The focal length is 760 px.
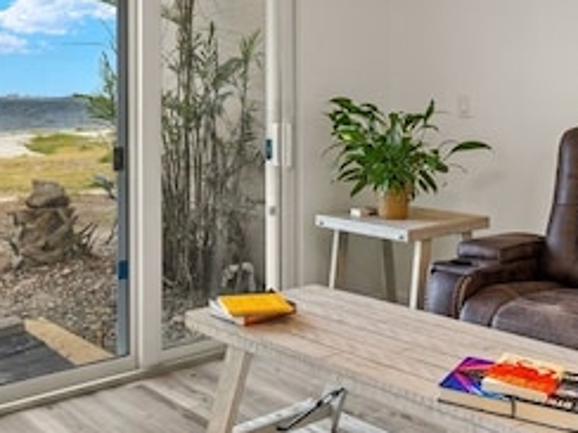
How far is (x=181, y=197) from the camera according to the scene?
152 inches

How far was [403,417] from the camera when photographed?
3.35m

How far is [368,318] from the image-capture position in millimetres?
2719

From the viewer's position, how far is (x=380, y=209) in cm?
406

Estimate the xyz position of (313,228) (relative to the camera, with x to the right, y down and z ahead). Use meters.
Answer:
(0.12, 0.05, 4.41)

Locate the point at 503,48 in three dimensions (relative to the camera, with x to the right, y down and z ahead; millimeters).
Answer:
(1150, -930, 4242)

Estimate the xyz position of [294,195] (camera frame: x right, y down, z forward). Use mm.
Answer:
(19, -131, 4319)

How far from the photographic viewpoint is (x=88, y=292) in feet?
11.7

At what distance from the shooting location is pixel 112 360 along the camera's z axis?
3.67 metres

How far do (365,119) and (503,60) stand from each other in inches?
31.4

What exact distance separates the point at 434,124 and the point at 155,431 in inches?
97.3

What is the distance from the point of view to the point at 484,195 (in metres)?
4.43

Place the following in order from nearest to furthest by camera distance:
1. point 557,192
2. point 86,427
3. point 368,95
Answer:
point 86,427 < point 557,192 < point 368,95

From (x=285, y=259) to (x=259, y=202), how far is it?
13.7 inches

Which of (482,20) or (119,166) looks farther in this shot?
(482,20)

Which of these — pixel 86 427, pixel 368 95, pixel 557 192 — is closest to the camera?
pixel 86 427

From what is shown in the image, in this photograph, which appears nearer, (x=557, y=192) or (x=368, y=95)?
(x=557, y=192)

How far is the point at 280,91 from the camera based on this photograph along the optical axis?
419 centimetres

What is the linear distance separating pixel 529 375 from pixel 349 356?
502mm

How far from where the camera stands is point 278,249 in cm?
432

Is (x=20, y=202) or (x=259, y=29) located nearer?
(x=20, y=202)

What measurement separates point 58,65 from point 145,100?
18.8 inches

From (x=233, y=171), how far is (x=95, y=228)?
0.88 metres
